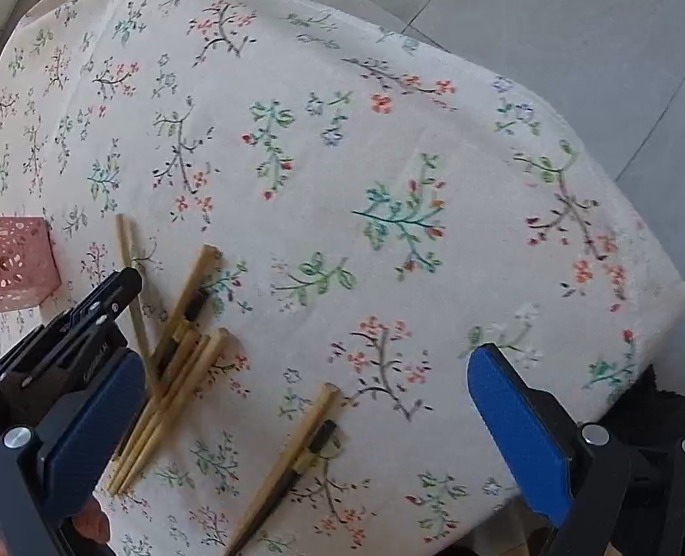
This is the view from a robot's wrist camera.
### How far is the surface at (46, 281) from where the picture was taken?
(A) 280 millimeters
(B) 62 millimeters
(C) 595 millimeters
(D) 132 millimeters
A

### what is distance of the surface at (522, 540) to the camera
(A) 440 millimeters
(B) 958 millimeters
A

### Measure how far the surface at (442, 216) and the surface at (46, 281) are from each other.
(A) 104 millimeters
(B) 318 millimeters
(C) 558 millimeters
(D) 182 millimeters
B

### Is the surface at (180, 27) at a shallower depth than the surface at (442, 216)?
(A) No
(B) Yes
A

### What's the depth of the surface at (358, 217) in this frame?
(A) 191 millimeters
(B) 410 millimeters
A

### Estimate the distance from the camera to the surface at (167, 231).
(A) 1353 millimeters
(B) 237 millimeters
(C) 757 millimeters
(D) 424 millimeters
B

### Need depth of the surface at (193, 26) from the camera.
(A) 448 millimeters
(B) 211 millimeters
B

